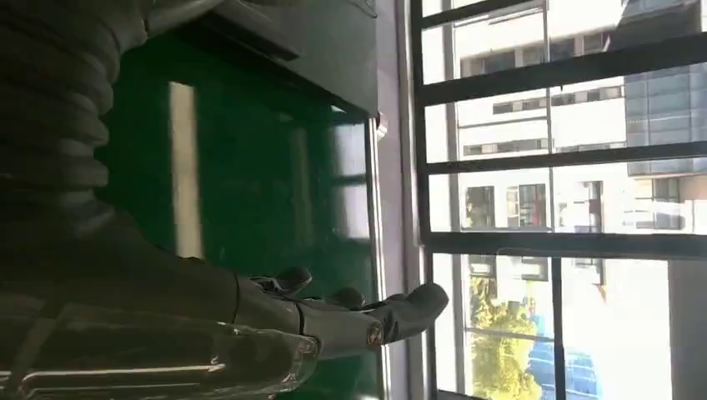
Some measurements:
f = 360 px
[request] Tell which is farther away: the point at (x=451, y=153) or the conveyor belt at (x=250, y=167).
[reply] The point at (x=451, y=153)
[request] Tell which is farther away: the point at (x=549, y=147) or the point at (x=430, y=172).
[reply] The point at (x=430, y=172)
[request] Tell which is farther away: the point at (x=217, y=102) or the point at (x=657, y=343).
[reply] The point at (x=657, y=343)
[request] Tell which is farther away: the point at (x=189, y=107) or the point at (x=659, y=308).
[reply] The point at (x=659, y=308)
